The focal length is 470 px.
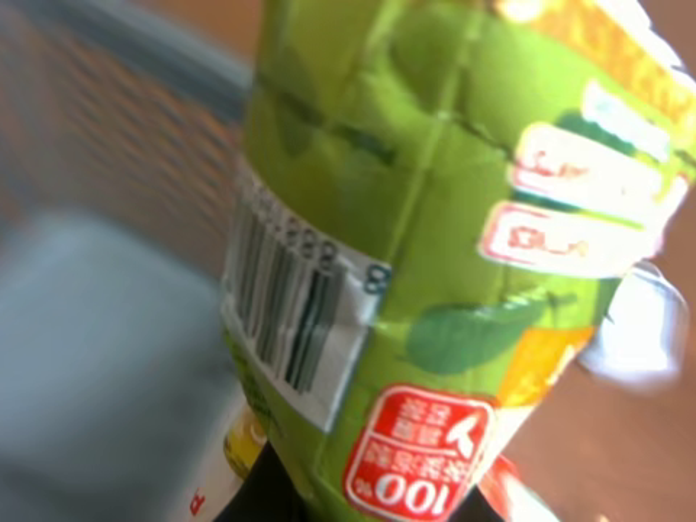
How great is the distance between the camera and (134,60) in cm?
33.5

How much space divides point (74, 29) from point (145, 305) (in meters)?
0.244

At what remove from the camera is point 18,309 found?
425 mm

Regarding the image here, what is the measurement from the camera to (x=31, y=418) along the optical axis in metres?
0.389

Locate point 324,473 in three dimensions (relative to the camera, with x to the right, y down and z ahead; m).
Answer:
(-0.003, 0.027, 0.060)

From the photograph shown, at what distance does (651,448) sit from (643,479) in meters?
0.043

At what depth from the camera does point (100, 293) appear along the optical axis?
453mm

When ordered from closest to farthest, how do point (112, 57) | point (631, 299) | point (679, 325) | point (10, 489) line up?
point (112, 57)
point (10, 489)
point (631, 299)
point (679, 325)

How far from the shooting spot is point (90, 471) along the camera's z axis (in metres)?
0.382

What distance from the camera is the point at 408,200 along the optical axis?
0.051 metres

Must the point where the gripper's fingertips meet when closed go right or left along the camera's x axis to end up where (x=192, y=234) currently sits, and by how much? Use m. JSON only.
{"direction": "left", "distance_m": 0.151}

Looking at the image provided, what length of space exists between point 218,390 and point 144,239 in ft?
0.563

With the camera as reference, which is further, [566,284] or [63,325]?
[63,325]

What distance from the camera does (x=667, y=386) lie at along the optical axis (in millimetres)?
632

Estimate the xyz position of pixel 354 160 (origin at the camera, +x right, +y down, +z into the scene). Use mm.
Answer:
(1, -11, 52)

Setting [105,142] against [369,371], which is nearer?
[369,371]

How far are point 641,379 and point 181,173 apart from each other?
2.048 ft

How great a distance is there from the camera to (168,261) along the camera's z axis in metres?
0.482

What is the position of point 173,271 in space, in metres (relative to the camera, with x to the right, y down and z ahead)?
(-0.179, 0.011, 0.481)

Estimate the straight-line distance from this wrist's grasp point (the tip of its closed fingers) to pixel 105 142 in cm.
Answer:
39.1

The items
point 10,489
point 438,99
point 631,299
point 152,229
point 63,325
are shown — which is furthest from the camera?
point 631,299

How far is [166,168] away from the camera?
399 mm

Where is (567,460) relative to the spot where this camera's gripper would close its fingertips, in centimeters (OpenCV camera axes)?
(25.6, 19.7, 44.6)

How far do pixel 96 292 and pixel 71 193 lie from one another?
0.324 ft

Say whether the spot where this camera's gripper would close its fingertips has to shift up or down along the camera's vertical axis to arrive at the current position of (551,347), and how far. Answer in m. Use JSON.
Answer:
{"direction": "up", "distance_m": 0.023}

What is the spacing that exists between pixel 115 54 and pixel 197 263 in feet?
0.686
